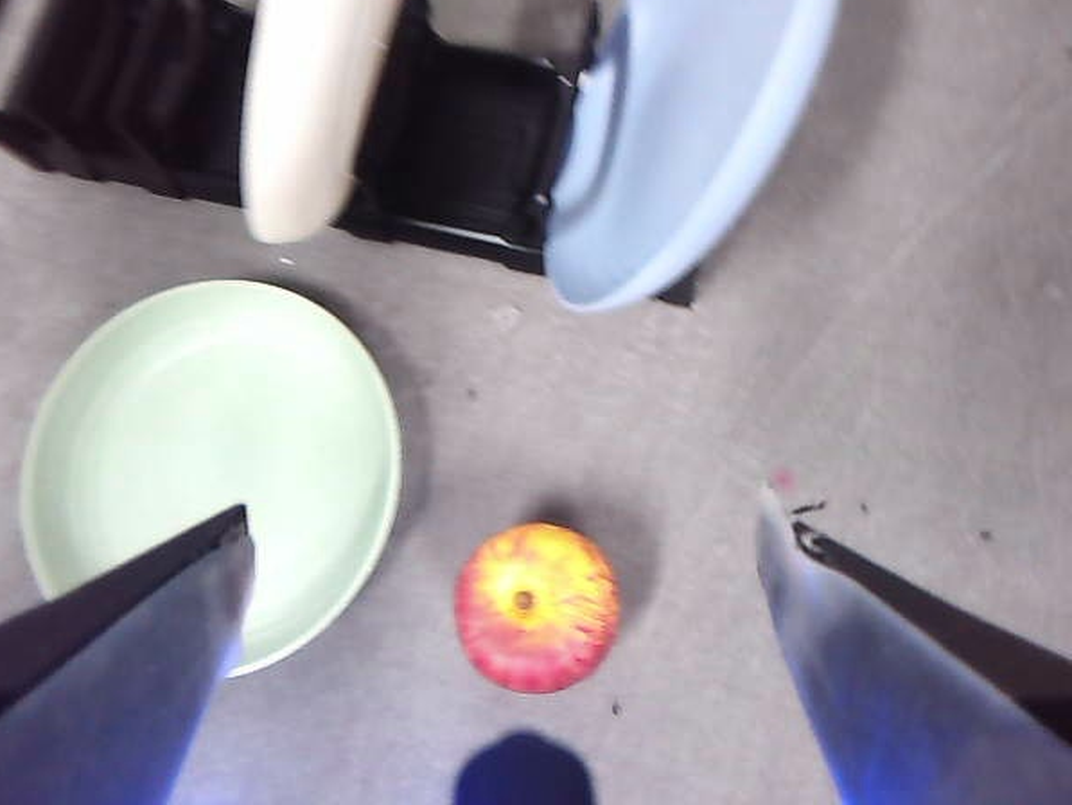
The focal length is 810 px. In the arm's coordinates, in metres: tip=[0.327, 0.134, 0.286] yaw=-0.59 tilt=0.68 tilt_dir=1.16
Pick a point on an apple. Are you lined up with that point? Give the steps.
Apple: pixel (537, 604)
Spot straight below the gripper: (578, 580)
Error right in the picture ≈ -0.017 m
Error up in the picture ≈ -0.010 m
Picture right, in the arm's axes = (cos(yaw), sin(yaw)) = (cos(-0.59), sin(-0.59)) = (0.831, -0.556)
Picture up, in the arm's axes = (-sin(yaw), cos(yaw)) = (0.556, 0.831)
Move = error right × picture right + error up × picture up = -0.017 × (0.831, -0.556) + (-0.010) × (0.556, 0.831) = (-0.020, 0.001) m
New position = tip + move = (0.327, 0.134) + (-0.020, 0.001) = (0.307, 0.135) m
Distance to move = √((-0.020)² + 0.001²) = 0.02002 m
Lined up (within 0.02 m)? 0.02002 ≥ 0.02, so no
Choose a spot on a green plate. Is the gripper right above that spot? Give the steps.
Green plate: pixel (209, 446)
Spot straight below the gripper: (578, 580)
Error right in the picture ≈ -0.200 m
Error up in the picture ≈ 0.070 m
Picture right, in the arm's axes = (cos(yaw), sin(yaw)) = (cos(-0.59), sin(-0.59)) = (0.831, -0.556)
Picture up, in the arm's axes = (-sin(yaw), cos(yaw)) = (0.556, 0.831)
Move = error right × picture right + error up × picture up = -0.200 × (0.831, -0.556) + 0.070 × (0.556, 0.831) = (-0.127, 0.169) m
New position = tip + move = (0.327, 0.134) + (-0.127, 0.169) = (0.200, 0.303) m
Distance to move = √((-0.127)² + 0.169²) = 0.211 m
Lined up (within 0.02 m)? 0.211 ≥ 0.02, so no
